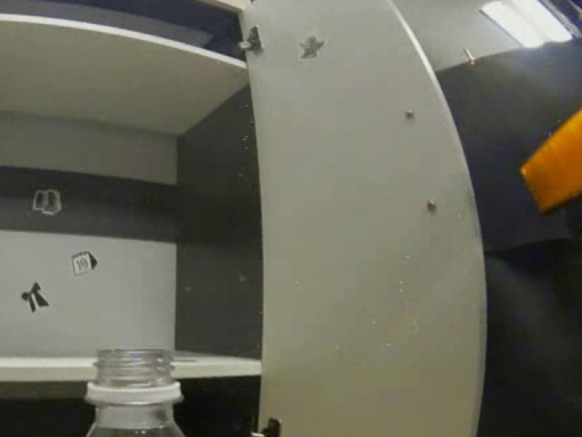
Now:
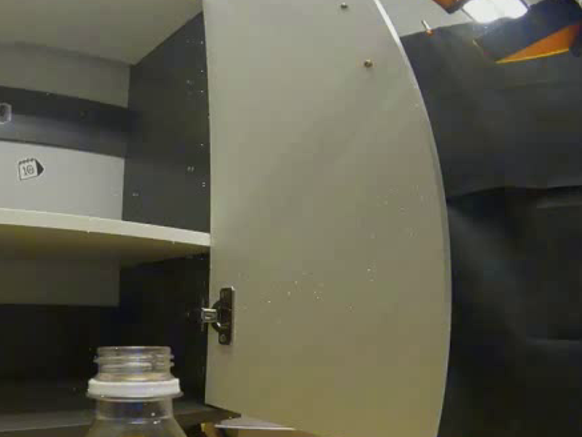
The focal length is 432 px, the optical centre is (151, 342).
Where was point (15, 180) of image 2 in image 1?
[70, 275]
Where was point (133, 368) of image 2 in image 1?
moved
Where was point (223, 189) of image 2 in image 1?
[275, 316]
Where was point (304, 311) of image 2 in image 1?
out of view
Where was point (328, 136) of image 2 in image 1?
[380, 288]
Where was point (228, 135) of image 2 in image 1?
[281, 257]
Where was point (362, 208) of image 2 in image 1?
[404, 374]
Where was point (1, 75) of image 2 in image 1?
[46, 158]
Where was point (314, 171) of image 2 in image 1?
[364, 323]
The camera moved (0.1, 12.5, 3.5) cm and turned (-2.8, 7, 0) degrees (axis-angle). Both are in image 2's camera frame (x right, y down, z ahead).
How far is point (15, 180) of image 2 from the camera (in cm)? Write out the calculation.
In image 1: (70, 275)
Lens distortion: too large to triangulate
Depth ≈ 57.4 cm
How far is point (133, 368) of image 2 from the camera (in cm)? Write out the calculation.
In image 1: it moved, so can't triangulate
Depth ≈ 12.6 cm
